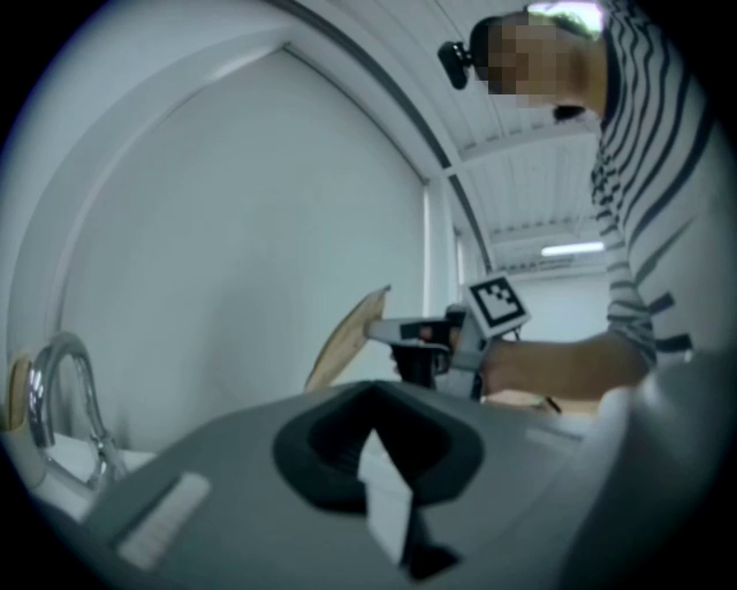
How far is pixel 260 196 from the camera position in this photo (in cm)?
42.2

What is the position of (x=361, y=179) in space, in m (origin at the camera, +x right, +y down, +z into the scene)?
(-0.043, -0.581, 0.775)

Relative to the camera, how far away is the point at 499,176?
146.5cm

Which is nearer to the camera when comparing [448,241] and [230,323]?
[230,323]

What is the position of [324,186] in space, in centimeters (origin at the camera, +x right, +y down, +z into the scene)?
(-17.8, -42.7, 60.3)

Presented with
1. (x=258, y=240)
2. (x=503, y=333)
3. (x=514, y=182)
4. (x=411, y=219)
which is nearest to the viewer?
(x=503, y=333)

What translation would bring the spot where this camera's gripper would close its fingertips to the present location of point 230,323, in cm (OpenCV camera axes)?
(-34.5, 1.5, 24.5)

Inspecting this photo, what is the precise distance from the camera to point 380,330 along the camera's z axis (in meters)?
0.211

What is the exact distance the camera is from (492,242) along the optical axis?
2.447m

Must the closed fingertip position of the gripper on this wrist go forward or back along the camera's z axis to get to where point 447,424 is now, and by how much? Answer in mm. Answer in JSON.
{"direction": "back", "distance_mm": 52}

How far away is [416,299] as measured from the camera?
108.7cm

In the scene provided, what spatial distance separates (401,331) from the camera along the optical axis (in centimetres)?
19.2

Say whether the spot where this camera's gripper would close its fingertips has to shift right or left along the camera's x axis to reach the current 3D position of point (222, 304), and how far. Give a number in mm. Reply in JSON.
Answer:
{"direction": "left", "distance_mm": 360}

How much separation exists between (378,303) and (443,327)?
0.090m

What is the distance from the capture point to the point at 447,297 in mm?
1108

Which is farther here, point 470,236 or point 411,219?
point 470,236

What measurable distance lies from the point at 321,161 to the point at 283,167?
192mm

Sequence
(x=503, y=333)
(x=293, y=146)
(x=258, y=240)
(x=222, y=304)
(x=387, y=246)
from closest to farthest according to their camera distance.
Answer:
1. (x=503, y=333)
2. (x=222, y=304)
3. (x=258, y=240)
4. (x=293, y=146)
5. (x=387, y=246)

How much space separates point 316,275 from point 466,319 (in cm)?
49.0

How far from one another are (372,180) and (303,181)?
18.12 inches

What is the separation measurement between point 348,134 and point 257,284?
2.997 feet

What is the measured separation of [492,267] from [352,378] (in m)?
3.670

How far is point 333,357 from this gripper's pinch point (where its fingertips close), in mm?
120

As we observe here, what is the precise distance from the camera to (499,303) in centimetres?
15.8

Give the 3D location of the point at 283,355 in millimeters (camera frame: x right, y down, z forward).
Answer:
(-243, 171, 450)

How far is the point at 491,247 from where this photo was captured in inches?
97.14

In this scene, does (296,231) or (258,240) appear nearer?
(258,240)
